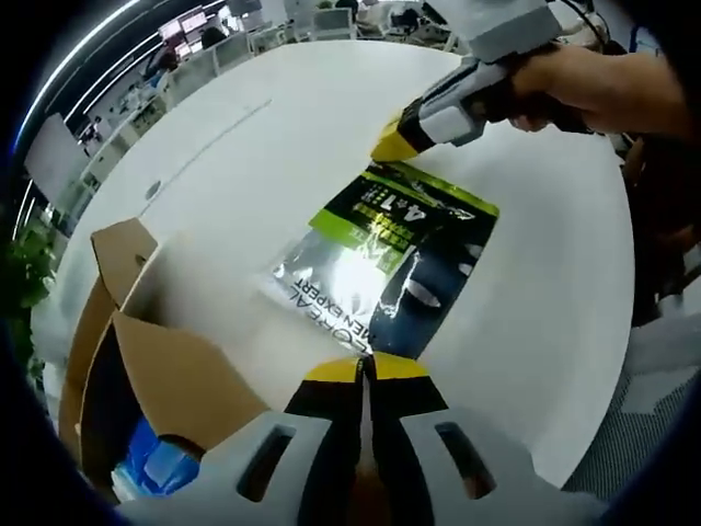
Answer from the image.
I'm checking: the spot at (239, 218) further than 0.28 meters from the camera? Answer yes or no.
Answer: No.
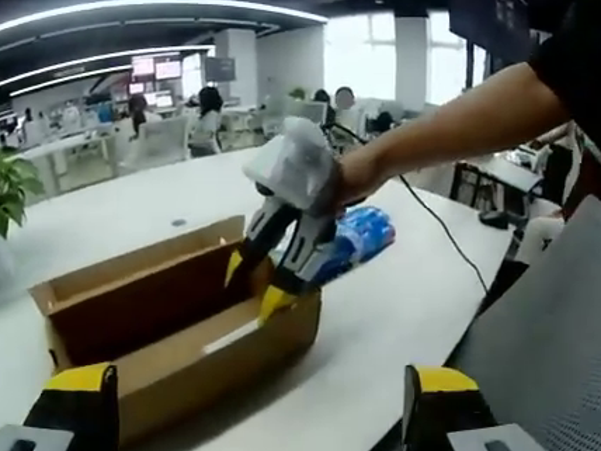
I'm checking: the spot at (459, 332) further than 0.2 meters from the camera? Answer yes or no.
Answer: Yes.
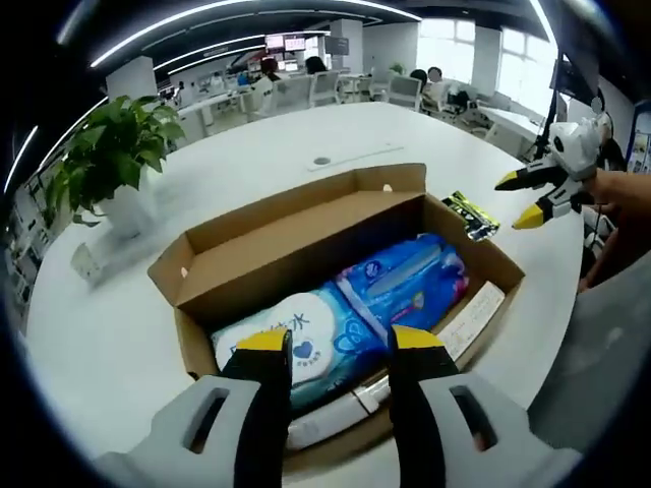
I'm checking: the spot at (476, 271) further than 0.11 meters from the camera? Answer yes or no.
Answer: Yes.
